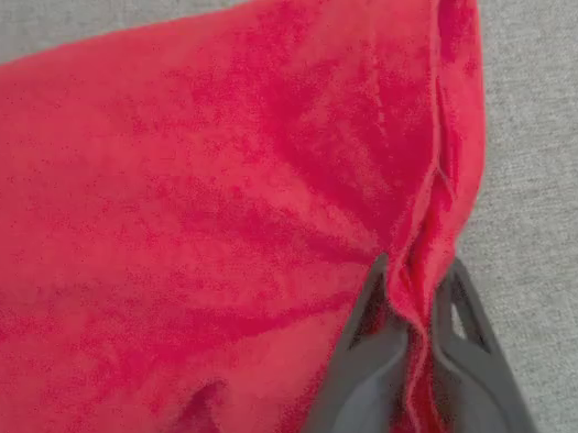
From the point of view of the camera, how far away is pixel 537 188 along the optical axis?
6.00 inches

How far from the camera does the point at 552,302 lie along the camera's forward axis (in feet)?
0.479

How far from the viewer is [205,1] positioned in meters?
0.181

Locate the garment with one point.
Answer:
(78, 209)

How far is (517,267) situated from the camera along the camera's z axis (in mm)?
148

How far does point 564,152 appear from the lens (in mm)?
154
